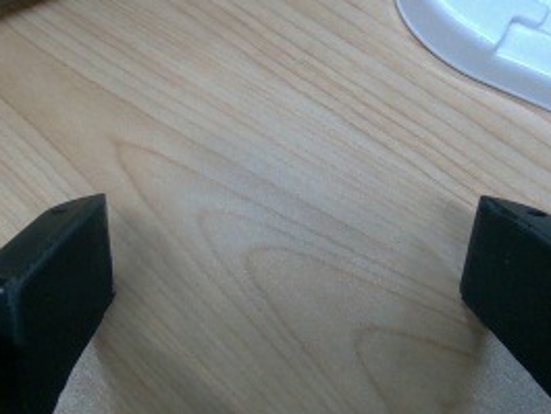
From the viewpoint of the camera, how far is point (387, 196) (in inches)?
4.52

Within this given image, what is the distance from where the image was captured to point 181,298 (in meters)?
0.10

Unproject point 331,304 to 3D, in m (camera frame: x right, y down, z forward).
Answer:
(0.012, 0.022, 0.101)

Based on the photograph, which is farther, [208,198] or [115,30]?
[115,30]

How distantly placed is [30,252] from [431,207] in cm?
9.0

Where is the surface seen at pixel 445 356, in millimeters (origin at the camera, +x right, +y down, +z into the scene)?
(36, 31, 98)

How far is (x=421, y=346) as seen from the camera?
0.10 meters

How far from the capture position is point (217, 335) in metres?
0.10

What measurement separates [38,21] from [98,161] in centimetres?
6.0

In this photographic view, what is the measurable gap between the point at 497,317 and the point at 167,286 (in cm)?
6.6

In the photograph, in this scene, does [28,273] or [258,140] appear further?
[258,140]

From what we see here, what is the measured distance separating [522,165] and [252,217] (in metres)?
0.07

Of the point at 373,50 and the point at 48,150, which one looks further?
the point at 373,50

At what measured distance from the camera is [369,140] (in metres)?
0.12

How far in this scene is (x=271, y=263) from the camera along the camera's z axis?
0.344ft

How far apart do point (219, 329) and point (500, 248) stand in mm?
57

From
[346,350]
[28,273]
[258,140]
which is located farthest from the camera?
[258,140]

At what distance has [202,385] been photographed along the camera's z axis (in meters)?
0.09

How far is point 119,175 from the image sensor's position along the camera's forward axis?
0.11 metres

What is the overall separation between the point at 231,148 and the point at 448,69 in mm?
69

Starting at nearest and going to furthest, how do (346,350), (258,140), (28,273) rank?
(28,273) < (346,350) < (258,140)

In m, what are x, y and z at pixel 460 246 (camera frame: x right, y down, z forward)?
(0.043, 0.009, 0.110)

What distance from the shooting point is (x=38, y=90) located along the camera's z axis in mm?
124
